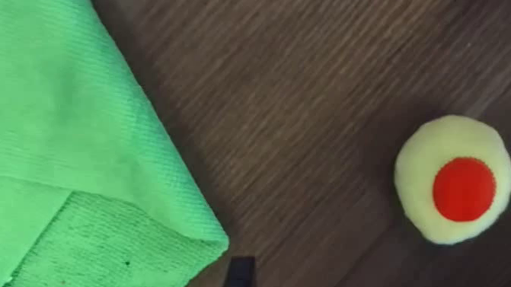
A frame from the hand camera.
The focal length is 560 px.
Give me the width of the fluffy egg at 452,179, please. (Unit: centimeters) I'd estimate 5.0cm.
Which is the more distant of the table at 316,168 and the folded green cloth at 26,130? It would be the table.
